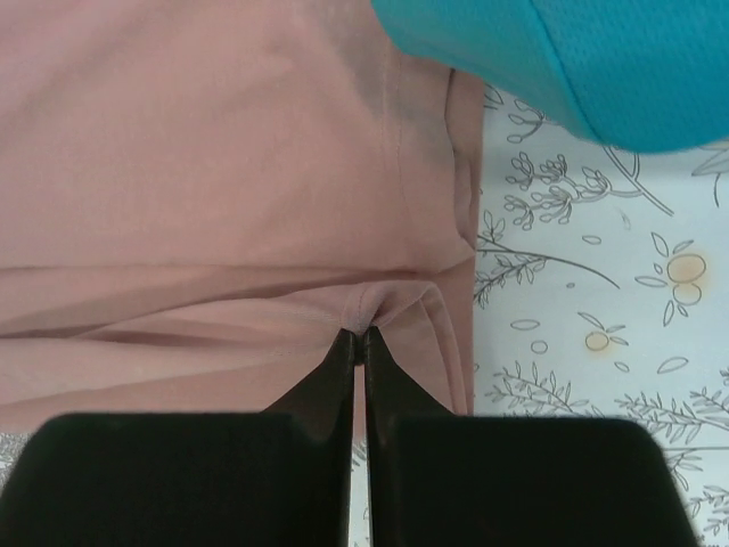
From where the camera is, is the point at column 447, row 441 the more distant one compared to the point at column 460, row 131? Yes or no?
no
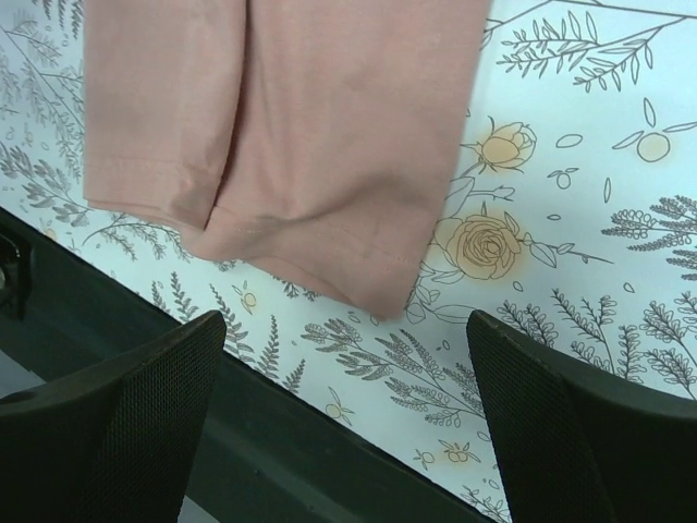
From where the camera is, is the point at column 134, row 371 the more distant one compared to the point at column 525, row 120? Yes or no?
no
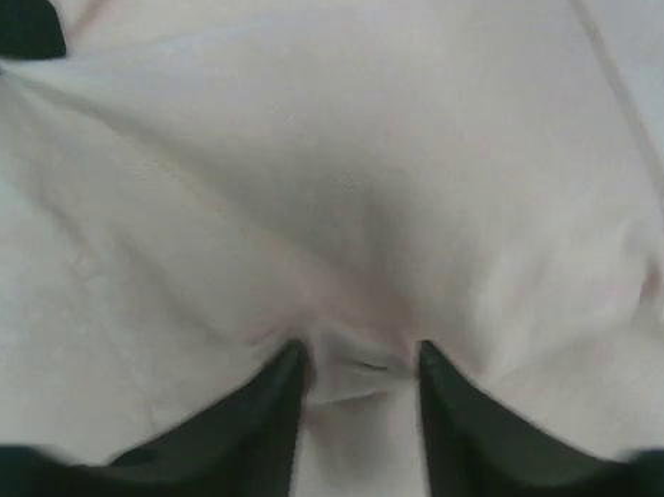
From where the camera is, is the point at column 522, row 138 the more distant one compared to the point at column 440, row 381? Yes or no?
yes
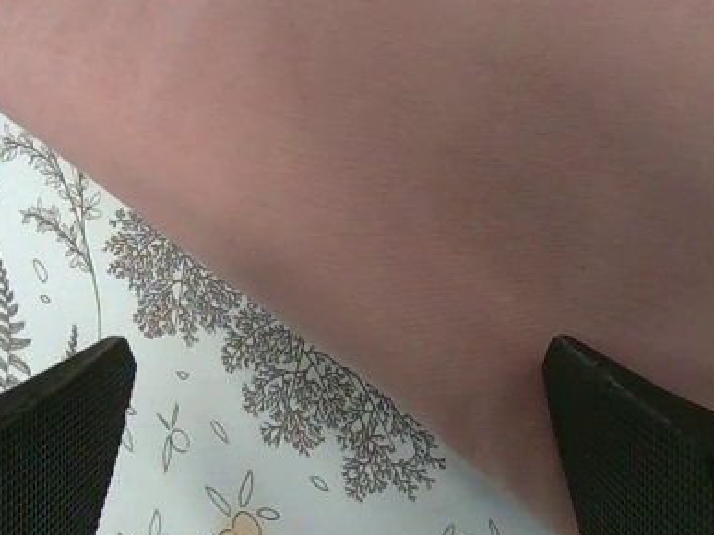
From where the camera is, is the point at column 165, row 216 the more distant one compared to the point at column 475, row 379? Yes or no?
yes
